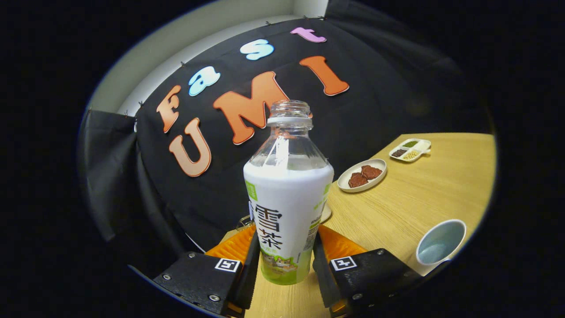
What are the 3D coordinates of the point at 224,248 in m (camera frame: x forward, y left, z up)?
(0.088, 0.048, -0.076)

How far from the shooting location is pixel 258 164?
0.082m

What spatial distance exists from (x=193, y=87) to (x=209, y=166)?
1.854 feet

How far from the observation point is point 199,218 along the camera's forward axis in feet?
2.259

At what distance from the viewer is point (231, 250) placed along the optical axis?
0.087 metres

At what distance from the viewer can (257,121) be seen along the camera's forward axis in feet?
1.984

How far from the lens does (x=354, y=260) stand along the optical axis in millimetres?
62

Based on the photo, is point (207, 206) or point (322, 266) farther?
point (207, 206)

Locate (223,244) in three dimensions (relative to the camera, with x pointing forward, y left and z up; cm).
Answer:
(9.4, 5.2, -7.5)

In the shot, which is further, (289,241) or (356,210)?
(356,210)

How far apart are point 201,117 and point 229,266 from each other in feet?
2.514

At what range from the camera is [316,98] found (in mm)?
596

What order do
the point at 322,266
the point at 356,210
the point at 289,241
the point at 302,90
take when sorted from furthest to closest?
1. the point at 302,90
2. the point at 356,210
3. the point at 289,241
4. the point at 322,266

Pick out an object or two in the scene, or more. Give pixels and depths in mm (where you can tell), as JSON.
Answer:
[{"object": "wooden table", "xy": [419, 194]}, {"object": "pale blue cup", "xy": [441, 243]}, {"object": "small white divided dish", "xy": [410, 149]}, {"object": "white plate", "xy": [363, 175], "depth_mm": 475}]

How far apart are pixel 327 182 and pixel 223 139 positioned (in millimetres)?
645

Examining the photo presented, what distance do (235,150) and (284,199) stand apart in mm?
607

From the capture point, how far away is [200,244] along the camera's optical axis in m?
0.675

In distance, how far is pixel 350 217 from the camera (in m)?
0.329
